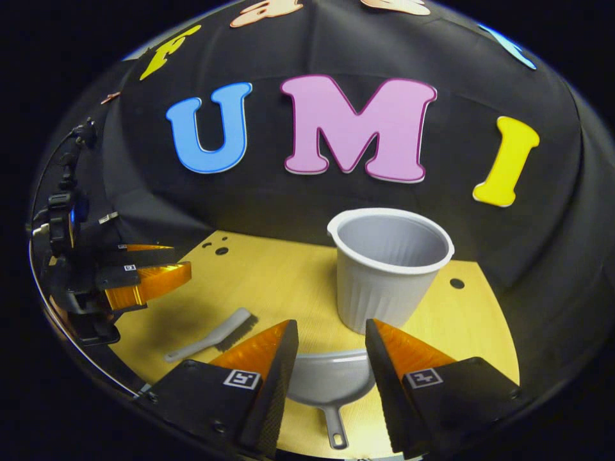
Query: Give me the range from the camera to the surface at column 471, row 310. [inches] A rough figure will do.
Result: Looks like 15 inches.
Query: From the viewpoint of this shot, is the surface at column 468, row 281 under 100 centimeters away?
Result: Yes
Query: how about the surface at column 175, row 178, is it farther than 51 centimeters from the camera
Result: Yes
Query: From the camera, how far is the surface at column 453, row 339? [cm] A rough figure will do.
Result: The depth is 32 centimeters.
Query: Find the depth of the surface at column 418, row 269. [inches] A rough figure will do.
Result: I'd estimate 10 inches.
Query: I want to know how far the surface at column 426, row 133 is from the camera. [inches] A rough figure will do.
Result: The surface at column 426, row 133 sits about 15 inches away.
